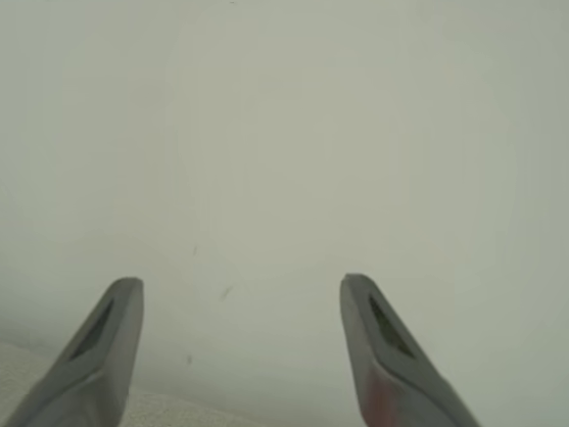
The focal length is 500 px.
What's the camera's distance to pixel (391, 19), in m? 0.362
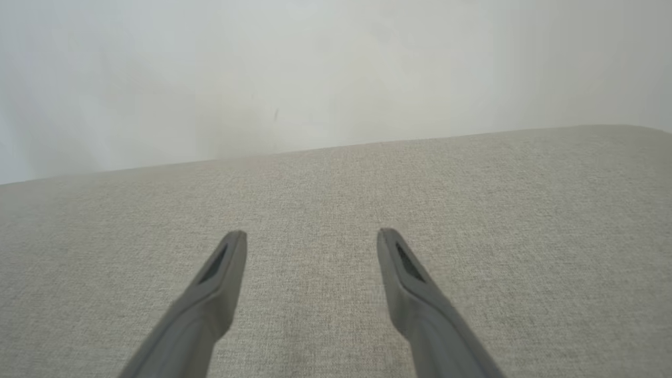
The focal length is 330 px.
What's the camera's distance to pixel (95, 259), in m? 0.233
